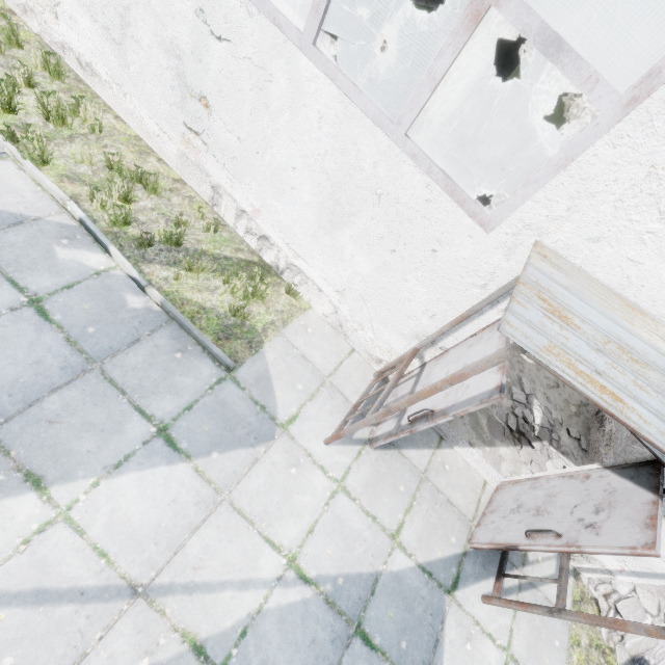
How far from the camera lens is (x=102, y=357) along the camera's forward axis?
3707mm

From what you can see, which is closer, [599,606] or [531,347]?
[531,347]

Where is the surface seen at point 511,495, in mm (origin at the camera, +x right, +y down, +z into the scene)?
(2613, 2371, 4848)

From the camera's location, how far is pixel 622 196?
8.66 feet

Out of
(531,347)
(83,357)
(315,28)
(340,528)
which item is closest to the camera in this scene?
(531,347)

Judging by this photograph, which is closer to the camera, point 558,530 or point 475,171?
point 558,530

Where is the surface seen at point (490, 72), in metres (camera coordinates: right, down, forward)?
(7.28, -11.96, 15.27)

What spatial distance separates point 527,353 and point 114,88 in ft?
22.4

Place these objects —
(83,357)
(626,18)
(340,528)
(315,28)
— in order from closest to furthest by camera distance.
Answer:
1. (315,28)
2. (83,357)
3. (340,528)
4. (626,18)

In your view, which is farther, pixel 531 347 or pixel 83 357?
pixel 83 357

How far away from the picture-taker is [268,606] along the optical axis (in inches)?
131

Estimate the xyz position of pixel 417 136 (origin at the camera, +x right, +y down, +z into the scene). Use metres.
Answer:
(2.69, -6.22, 10.56)

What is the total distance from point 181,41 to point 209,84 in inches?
21.7

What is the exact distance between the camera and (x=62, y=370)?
3.49 m

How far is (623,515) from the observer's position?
338cm

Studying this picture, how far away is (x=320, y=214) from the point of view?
4340mm

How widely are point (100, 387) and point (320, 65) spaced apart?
4.07m

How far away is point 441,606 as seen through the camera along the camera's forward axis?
4.11m

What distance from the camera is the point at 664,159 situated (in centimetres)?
241

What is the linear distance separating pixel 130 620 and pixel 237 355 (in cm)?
272

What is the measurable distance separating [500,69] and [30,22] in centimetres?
1862

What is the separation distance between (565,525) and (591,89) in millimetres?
4239

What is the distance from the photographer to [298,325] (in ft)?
16.8
